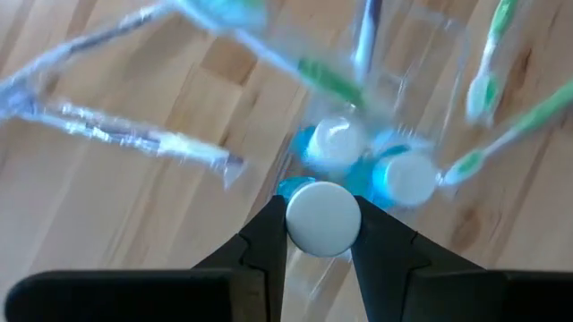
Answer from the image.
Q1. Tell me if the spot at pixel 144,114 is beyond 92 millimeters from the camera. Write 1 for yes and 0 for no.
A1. 1

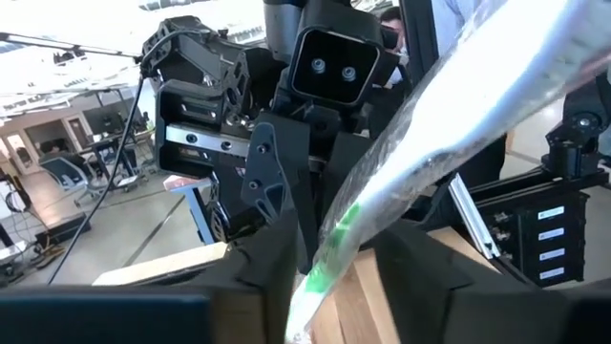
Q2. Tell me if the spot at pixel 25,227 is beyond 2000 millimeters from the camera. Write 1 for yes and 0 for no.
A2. 1

